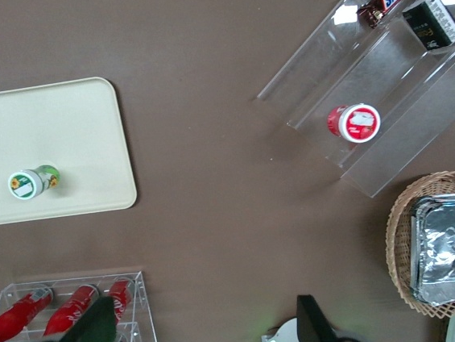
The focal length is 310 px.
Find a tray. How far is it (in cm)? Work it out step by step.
Location: (78, 134)
Edge pixels: (37, 86), (53, 217)
Size in the image = √((53 - 37)² + (217 - 86)²) = 132 px
Actual size ≈ 27.0 cm
Depth = focal length · actual size / size in the image = 310 · 27.0 / 132 = 63.4 cm
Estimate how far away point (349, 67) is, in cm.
58.1
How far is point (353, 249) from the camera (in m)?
0.678
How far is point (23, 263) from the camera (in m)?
0.705
